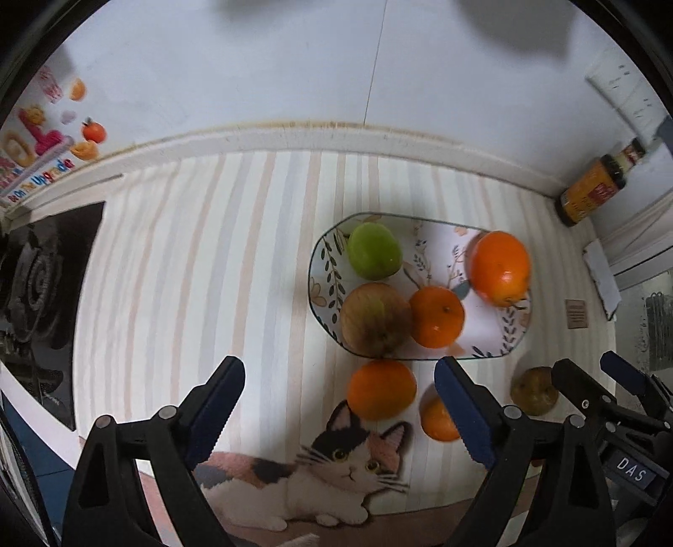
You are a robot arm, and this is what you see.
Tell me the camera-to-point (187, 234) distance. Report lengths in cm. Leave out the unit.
28.9
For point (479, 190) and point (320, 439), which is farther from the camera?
point (479, 190)
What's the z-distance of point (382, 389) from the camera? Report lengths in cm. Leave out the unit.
20.2
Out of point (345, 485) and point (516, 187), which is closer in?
point (345, 485)
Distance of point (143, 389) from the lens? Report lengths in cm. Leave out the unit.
23.1
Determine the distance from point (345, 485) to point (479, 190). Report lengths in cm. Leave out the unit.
43.6
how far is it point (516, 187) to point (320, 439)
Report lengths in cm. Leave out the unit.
47.9
